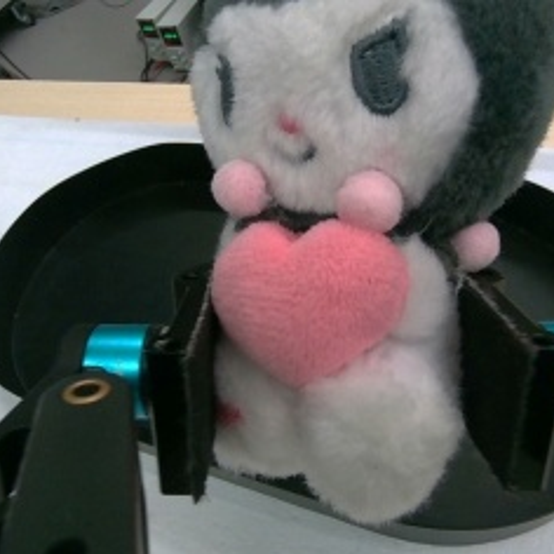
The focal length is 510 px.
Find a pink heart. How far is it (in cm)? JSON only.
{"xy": [308, 289], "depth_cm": 7.3}
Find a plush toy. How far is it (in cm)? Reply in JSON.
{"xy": [376, 99], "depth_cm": 7.5}
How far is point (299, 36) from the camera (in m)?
0.08
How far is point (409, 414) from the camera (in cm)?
7.8
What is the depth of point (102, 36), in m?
1.94
